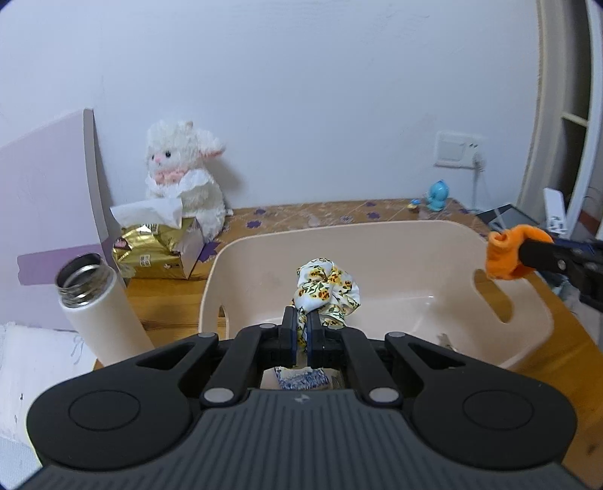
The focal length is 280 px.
pixel [400, 25] ↔ the floral fabric scrunchie at [325, 292] distance (inches): 22.4
depth of the floral fabric scrunchie at [325, 292] (inches): 5.7
the beige plastic basket at [527, 320] distance to camera (inches): 7.6
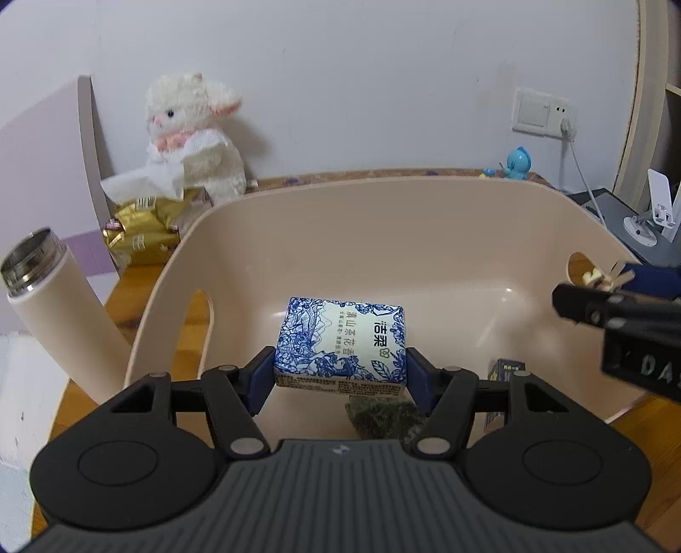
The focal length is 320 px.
the blue-and-white printed tissue pack at [341, 343] ↔ pixel [563, 403] distance (inches): 3.7
depth of the beige plastic basket at [383, 221] (inches): 9.4
the blue-and-white printed tissue pack at [341, 343] distance to camera (inches): 5.5
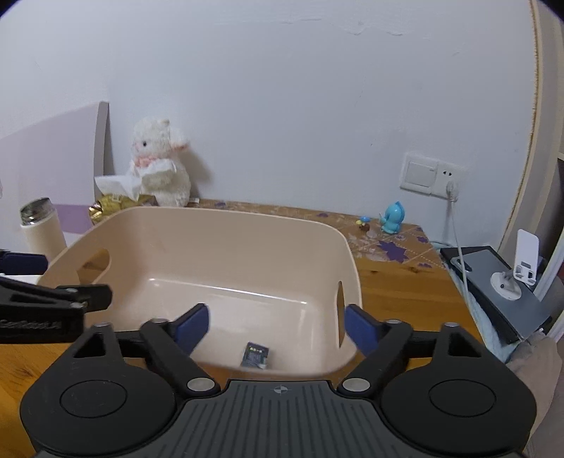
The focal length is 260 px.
the blue figurine at [391, 218] ↔ the small dark printed box at [255, 355] distance (inches): 16.1
depth of the blue figurine at [391, 218] (inches): 20.2
the small dark printed box at [255, 355] distance to camera (inches): 9.4
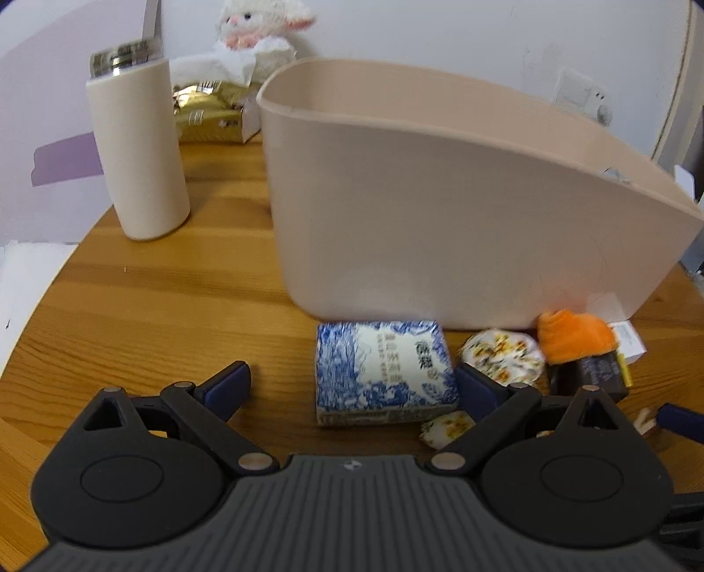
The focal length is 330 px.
the gold tissue box at [212, 114] ↔ the white thermos at [138, 150] distance (inches): 7.6
depth of the blue-and-white tissue pack at [383, 371] (inches): 5.3
the floral scrunchie at [500, 358] distance to camera (inches): 5.9
